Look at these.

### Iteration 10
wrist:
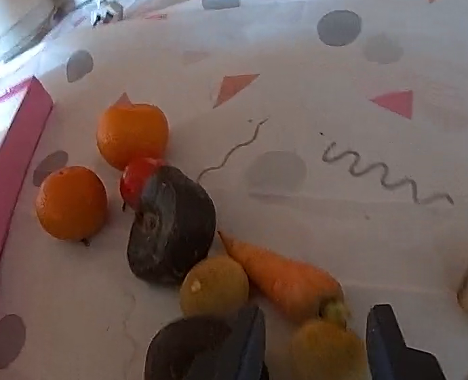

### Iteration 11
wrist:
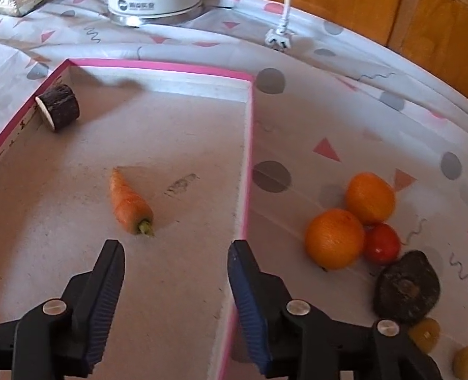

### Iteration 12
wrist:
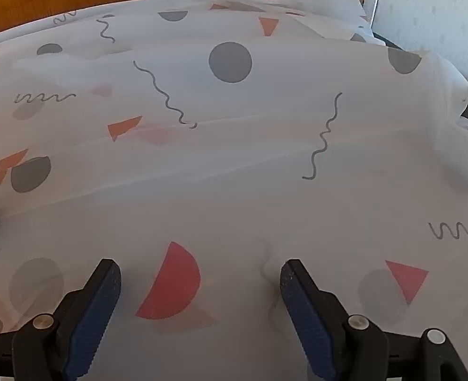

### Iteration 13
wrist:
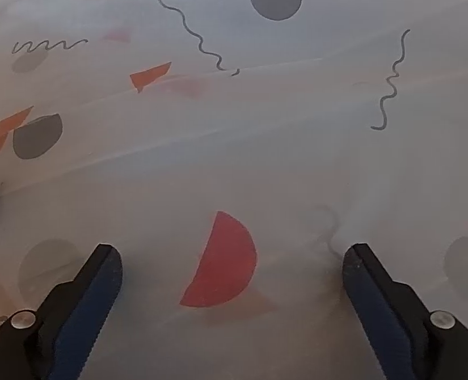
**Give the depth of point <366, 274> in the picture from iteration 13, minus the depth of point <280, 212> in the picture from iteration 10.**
-9.2 centimetres

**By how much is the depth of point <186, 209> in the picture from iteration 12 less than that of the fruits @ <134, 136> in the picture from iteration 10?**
6.8 centimetres

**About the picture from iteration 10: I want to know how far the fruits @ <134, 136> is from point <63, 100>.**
14.9 centimetres

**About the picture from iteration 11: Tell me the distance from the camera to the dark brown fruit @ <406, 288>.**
17.5 centimetres

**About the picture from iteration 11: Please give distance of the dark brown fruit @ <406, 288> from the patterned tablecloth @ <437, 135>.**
19.7 centimetres

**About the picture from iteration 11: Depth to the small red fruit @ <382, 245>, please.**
19.7 centimetres

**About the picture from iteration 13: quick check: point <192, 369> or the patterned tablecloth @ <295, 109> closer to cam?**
point <192, 369>

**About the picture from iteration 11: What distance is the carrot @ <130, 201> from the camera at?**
18.0 centimetres

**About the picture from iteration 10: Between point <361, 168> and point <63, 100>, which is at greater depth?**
point <63, 100>

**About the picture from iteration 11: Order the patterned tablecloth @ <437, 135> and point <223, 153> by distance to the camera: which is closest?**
point <223, 153>

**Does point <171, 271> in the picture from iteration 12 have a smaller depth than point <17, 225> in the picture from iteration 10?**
yes

